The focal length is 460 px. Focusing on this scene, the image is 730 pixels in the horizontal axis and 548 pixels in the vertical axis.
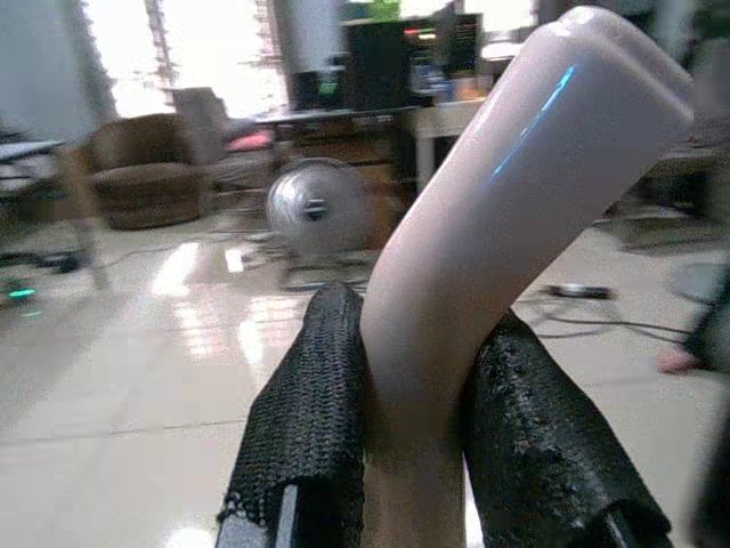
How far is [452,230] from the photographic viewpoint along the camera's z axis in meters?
0.068

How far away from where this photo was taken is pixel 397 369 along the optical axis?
0.239 feet

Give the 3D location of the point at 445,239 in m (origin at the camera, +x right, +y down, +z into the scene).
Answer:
(0.012, -0.005, 0.068)

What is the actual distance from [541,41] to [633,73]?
13 millimetres

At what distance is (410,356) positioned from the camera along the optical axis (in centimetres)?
7.2

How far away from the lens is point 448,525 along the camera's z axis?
0.089 m

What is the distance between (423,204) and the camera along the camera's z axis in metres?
0.073

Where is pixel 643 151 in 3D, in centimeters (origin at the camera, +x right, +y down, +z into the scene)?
(3.9, -1.7, 6.5)

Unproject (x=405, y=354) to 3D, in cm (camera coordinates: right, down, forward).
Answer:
(0.6, 1.3, 7.2)

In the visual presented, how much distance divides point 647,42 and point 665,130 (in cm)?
1.3

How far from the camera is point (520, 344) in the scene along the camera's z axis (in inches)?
2.84

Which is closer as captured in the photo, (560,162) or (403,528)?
(560,162)

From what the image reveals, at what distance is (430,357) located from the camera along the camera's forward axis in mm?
71

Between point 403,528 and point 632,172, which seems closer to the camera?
point 632,172

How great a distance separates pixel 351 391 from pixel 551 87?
5.0 centimetres

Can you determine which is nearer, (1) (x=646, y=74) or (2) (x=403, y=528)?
(1) (x=646, y=74)

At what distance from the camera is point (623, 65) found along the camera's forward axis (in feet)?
0.204

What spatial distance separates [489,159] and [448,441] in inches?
1.83

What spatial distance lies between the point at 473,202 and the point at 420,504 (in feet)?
0.182

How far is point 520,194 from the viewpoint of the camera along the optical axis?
2.58 inches
